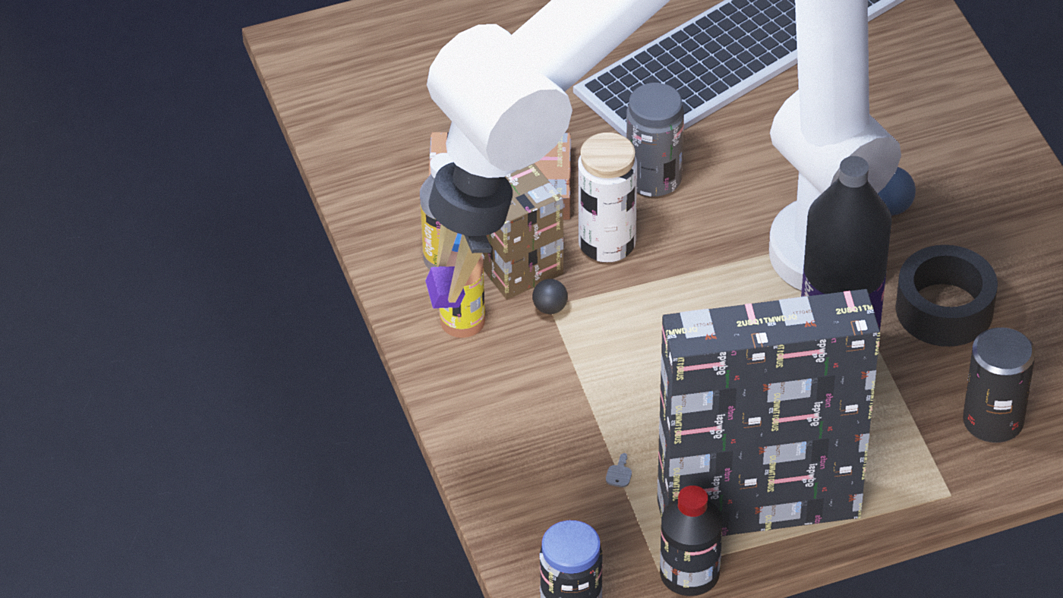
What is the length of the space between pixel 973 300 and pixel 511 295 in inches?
20.21

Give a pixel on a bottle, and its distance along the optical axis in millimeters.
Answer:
(691, 543), 3239 millimeters

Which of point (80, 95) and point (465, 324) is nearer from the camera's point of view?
point (465, 324)

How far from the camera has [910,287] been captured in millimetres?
3521

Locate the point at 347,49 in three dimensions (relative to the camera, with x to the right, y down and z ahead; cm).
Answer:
(-22.2, -30.1, 385.0)

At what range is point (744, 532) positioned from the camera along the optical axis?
3356 mm

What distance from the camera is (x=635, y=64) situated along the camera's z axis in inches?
149.70

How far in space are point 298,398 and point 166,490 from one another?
0.779ft

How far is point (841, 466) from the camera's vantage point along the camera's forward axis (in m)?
3.30

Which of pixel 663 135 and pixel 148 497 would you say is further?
pixel 148 497

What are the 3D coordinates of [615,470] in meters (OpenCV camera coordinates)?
(0.090, 0.183, 3.412)

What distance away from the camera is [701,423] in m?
3.21

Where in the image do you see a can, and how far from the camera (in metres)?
(998, 385), 3.359 metres

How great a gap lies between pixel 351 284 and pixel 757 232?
1.531ft

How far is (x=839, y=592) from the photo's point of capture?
425.6 cm

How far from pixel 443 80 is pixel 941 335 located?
2.419 feet

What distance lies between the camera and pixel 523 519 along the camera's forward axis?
3376mm

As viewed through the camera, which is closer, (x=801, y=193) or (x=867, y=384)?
(x=867, y=384)

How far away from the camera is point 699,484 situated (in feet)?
10.77
